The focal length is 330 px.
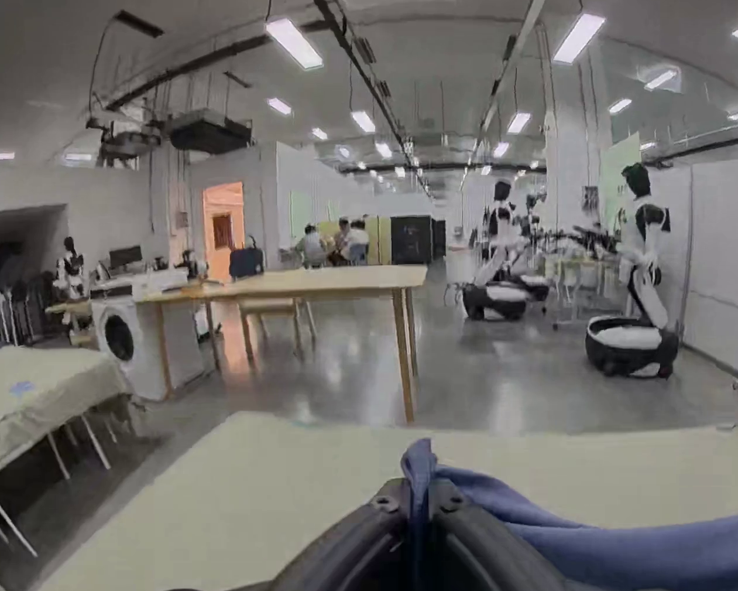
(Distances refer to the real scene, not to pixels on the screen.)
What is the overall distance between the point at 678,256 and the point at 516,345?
1898mm

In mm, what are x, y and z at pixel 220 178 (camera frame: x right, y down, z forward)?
(-3268, -2596, 6676)

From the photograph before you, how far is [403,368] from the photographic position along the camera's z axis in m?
1.613

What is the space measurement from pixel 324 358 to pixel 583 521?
2.427m

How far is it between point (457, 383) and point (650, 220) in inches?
66.99

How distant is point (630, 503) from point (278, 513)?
708mm

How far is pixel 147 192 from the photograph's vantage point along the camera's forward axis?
6.166 meters

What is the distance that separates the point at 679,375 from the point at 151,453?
11.527 feet

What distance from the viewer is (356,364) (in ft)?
8.364

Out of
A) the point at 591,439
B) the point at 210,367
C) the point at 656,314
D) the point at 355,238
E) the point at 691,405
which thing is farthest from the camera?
the point at 355,238

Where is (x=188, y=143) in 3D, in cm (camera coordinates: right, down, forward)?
(-363.0, -307.1, 568.8)

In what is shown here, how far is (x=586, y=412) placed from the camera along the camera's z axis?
1.504m

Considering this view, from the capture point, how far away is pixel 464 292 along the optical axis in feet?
11.352

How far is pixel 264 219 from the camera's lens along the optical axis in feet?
21.600

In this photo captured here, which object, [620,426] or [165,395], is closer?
[620,426]

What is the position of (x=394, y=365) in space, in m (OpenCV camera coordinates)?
(0.193, 0.531, 2.492)

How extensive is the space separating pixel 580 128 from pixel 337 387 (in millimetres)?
5489

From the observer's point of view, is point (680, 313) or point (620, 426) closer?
point (620, 426)

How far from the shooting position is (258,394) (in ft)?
6.871

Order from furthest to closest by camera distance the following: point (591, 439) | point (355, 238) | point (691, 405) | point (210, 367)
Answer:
1. point (355, 238)
2. point (210, 367)
3. point (691, 405)
4. point (591, 439)

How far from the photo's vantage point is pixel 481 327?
3267 millimetres

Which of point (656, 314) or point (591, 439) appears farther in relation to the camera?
point (656, 314)

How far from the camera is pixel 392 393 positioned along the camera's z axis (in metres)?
2.009
